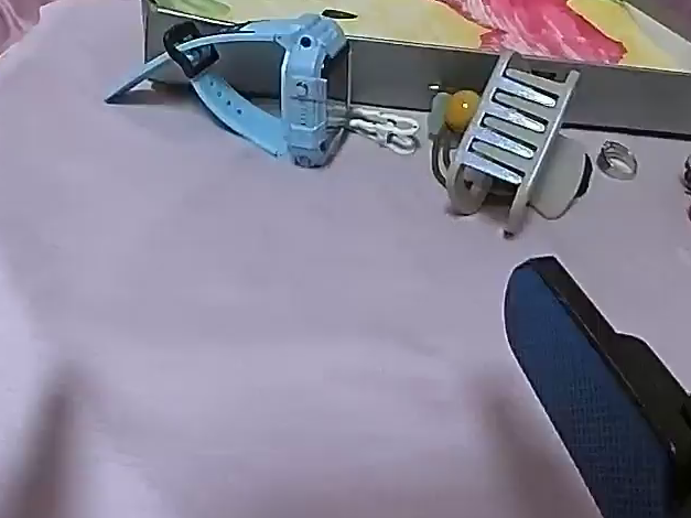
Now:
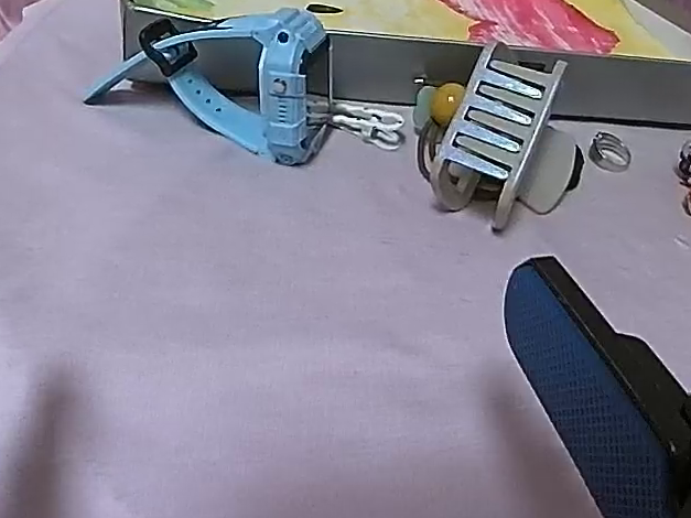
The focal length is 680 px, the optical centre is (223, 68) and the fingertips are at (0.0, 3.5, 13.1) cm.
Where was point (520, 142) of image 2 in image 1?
[533, 149]
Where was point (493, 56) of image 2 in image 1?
[508, 65]
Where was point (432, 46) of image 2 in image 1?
[448, 54]
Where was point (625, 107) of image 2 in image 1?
[633, 117]
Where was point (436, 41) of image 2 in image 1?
[451, 48]
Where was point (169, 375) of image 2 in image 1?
[190, 370]
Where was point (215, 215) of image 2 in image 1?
[234, 215]
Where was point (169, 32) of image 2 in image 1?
[192, 34]
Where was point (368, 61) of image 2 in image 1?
[386, 67]
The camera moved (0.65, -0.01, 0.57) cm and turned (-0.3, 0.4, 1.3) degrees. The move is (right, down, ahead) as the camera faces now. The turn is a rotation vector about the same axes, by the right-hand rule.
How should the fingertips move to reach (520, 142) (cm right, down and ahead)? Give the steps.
Same point in image 1: (533, 149)
Lens distortion: too large to triangulate
Depth by eye ≈ 20.4 cm
Right of the camera ≈ 9.6 cm
Down from the camera ≈ 2.4 cm
From the fingertips = (right, down, depth) − fingertips = (9.6, 2.4, 20.4) − (0.0, 3.5, 13.1) = (9.6, -1.1, 7.3) cm
Between the fingers? no
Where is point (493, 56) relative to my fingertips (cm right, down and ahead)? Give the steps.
Same point in image 1: (508, 65)
Lens distortion: too large to triangulate
Depth by eye ≈ 22.1 cm
Right of the camera ≈ 9.3 cm
Down from the camera ≈ -0.4 cm
From the fingertips = (right, down, depth) − fingertips = (9.3, -0.4, 22.1) − (0.0, 3.5, 13.1) = (9.3, -3.9, 9.0) cm
Between the fingers? no
